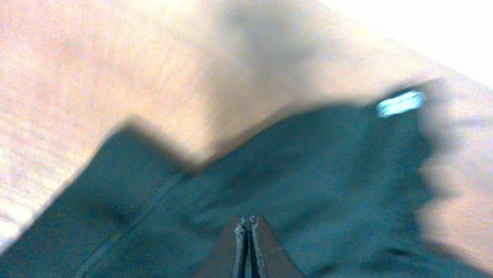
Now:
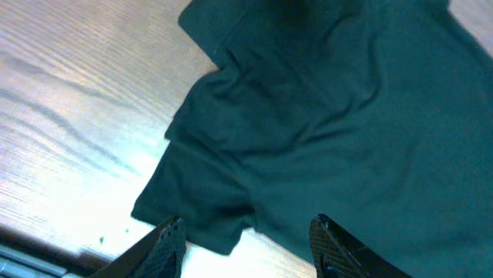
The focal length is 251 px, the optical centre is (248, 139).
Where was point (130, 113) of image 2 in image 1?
out of view
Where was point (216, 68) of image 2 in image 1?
out of view
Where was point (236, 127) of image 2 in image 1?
out of view
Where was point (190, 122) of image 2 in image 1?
out of view
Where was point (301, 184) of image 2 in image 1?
out of view
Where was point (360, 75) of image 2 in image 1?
out of view
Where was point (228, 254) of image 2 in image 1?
out of view
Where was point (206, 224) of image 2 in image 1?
out of view
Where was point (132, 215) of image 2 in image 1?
out of view
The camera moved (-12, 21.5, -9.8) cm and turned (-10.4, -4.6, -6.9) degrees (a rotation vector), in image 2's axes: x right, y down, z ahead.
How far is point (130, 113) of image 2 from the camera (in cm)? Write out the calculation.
Same point in image 1: out of view, so can't triangulate
Estimated depth ~ 31.5 cm
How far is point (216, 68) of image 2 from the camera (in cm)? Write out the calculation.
Same point in image 1: out of view, so can't triangulate
Estimated depth ~ 32.9 cm
